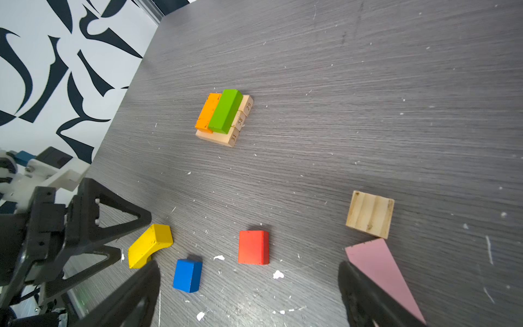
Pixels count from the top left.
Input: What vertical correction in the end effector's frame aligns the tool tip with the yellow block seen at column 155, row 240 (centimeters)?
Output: 11.2 centimeters down.
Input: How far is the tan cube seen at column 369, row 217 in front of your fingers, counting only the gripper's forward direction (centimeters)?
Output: ~5.0 centimeters.
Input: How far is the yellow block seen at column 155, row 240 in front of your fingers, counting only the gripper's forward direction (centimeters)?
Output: ~11.9 centimeters.
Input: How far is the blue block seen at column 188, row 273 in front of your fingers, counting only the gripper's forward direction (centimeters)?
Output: ~8.1 centimeters.
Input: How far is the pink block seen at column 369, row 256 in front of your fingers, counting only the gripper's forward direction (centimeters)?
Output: ~3.2 centimeters.
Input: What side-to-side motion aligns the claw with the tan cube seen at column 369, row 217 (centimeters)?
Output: 9.7 centimeters right.
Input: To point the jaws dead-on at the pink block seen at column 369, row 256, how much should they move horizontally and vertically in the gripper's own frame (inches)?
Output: 3.6 inches right / 1.3 inches down.
